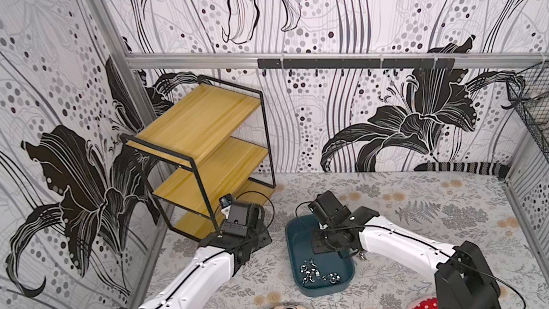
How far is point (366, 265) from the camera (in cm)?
100.8
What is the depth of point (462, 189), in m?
1.194
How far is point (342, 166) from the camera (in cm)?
125.3
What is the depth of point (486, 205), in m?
1.148
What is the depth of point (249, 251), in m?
0.665
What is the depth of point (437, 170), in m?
1.252
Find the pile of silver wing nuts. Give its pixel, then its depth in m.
(310, 273), 0.979 m
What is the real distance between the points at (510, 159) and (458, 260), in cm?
81.2
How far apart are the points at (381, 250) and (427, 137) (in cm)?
63.8
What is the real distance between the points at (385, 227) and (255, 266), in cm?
49.0
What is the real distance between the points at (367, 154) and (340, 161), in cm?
9.5
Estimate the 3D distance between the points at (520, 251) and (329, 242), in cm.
60.8
